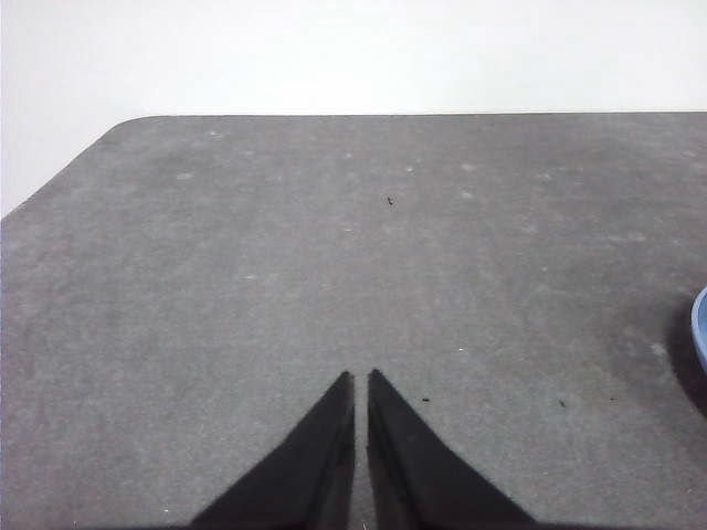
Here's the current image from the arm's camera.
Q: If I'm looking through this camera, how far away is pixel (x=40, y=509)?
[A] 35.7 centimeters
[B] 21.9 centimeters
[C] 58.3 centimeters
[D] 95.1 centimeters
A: B
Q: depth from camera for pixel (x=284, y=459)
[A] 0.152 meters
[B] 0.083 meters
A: B
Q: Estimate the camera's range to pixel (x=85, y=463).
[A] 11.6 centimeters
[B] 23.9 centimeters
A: B
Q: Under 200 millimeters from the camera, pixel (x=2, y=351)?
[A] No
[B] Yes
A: A
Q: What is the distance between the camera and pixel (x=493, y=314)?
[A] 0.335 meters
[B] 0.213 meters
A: A
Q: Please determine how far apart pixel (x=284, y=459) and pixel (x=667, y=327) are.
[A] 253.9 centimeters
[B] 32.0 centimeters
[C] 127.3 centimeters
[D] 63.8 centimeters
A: B
